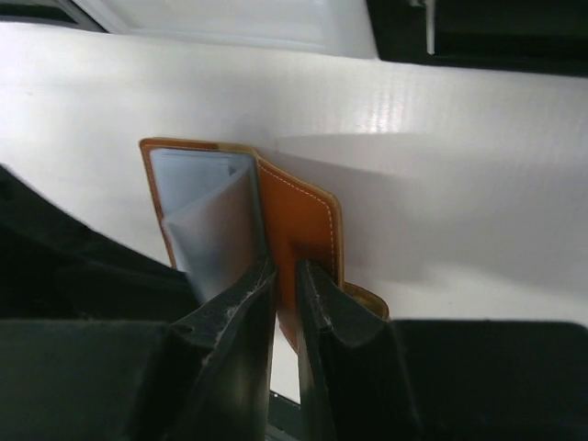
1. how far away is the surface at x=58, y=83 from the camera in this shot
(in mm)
The surface at x=58, y=83 sits about 231 mm away.
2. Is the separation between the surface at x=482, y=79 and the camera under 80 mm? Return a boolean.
false
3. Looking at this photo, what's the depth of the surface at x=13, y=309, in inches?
That's 5.1 in.
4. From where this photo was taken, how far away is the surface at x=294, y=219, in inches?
5.7 in.
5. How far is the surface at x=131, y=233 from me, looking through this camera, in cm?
Around 26.7 cm.
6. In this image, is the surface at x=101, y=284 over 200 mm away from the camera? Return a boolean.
false
